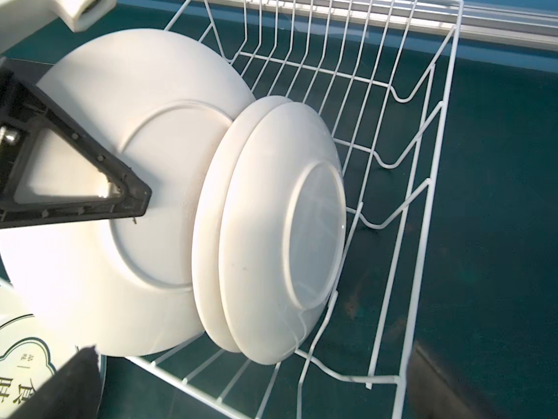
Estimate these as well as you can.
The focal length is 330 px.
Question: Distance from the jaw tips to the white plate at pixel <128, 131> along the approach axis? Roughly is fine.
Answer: 11 cm

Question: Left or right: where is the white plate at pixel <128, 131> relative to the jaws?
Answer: left

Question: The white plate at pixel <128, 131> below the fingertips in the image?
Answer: no

